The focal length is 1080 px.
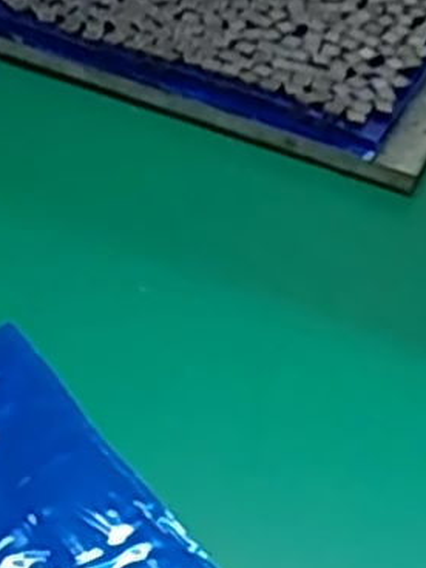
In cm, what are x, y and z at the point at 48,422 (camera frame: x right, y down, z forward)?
(-4.2, 3.5, 27.0)

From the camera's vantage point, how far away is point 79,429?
26.9 cm

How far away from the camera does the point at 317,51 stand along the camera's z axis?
378 millimetres

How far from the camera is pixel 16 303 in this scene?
43.0 cm

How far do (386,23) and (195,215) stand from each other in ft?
0.31

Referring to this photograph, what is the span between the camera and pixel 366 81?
368 millimetres

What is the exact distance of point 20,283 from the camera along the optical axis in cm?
42.8

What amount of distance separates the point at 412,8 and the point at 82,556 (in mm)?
246

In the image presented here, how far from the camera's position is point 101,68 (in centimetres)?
36.6

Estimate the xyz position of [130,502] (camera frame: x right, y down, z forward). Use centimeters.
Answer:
(-2.0, 5.2, 25.3)

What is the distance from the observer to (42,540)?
0.797 feet

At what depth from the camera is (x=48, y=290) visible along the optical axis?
1.397 feet

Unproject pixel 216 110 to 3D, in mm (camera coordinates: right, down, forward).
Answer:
(1, -55, 357)

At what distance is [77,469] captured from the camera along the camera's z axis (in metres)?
0.26
